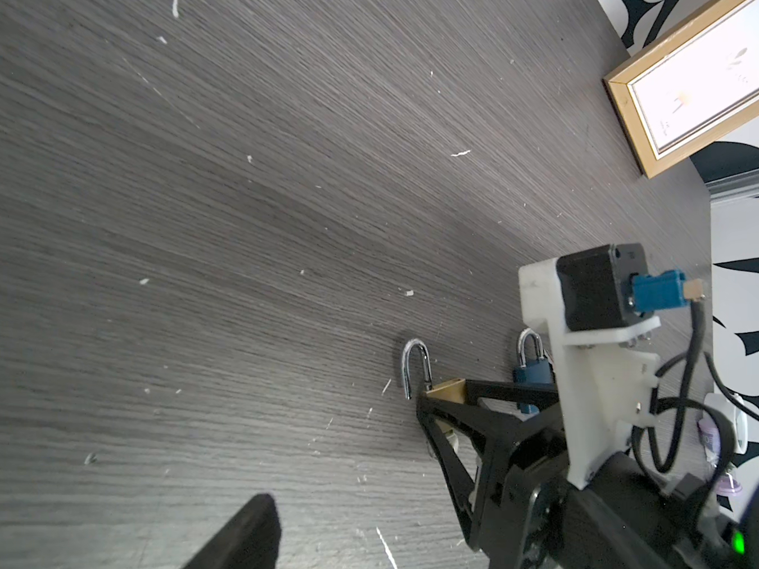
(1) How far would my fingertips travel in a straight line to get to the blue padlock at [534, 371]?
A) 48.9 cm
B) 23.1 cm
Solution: B) 23.1 cm
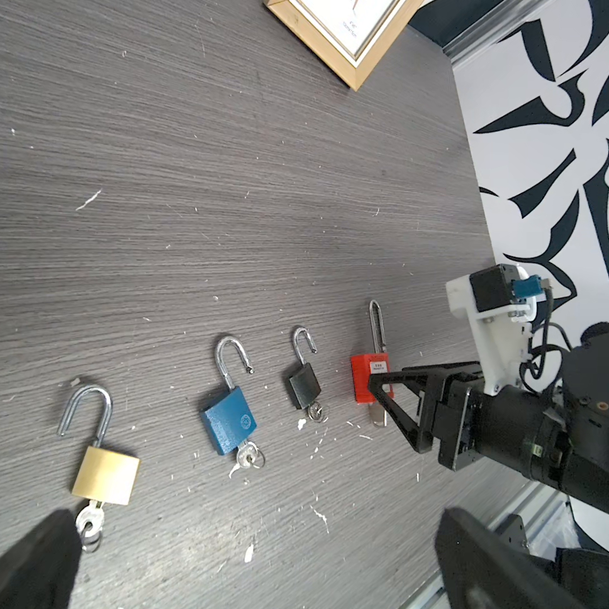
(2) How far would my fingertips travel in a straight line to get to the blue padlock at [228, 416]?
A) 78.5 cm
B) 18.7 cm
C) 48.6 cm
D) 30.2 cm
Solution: B) 18.7 cm
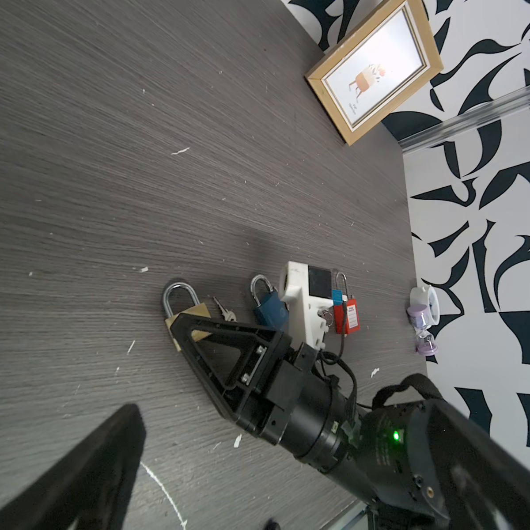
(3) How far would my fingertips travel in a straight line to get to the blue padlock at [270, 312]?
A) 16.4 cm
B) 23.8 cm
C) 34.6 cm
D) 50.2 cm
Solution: B) 23.8 cm
